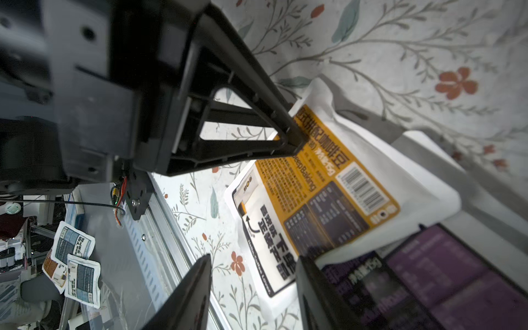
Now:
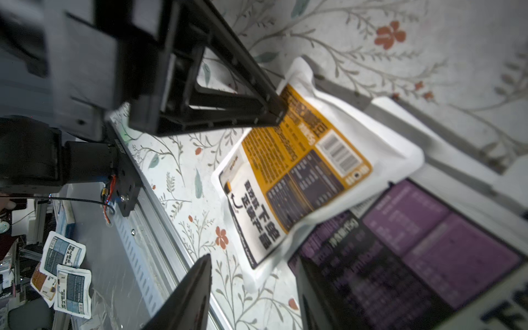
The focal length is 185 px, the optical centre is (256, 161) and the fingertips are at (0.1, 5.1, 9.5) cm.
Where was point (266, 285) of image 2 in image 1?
[284, 323]
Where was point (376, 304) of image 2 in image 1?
out of view
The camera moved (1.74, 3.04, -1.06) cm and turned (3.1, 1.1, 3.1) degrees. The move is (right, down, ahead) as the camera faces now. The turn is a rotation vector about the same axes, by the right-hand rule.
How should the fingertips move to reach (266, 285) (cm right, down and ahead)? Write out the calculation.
Match in image 1: (284, 323)
Lens distortion: small
Without the rotation = (284, 323) rotated by (-3.1, -1.1, -3.1) degrees = (291, 339)
Disparity in y = 339 - 285 = 54 px
Pixels from centre = 339 - 161 = 178 px
Depth = (focal length * move down - pixels from centre * move ahead) / disparity = (185 * 3.04 - 178 * (-1.06)) / 54 = (562.4 - (-188.68)) / 54 = 751.08 / 54 = 13.9 cm
Right of the camera ≈ 0.8 cm
Down from the camera ≈ 8.6 cm
Offset = (right, down, depth) - fingertips = (0.8, 8.6, 13.9) - (0.1, 5.1, 9.5) = (0.7, 3.5, 4.4) cm
Between the fingers? no
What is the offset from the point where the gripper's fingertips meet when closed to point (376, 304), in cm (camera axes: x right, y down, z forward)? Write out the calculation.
Match in image 1: out of view, so can't triangulate
Depth by eye ≈ 9.2 cm
Right of the camera ≈ 6.0 cm
Down from the camera ≈ 6.6 cm
Offset = (right, down, depth) - fingertips = (6.0, 6.6, 9.2) - (0.1, 5.1, 9.5) = (5.9, 1.5, -0.3) cm
Between the fingers? no
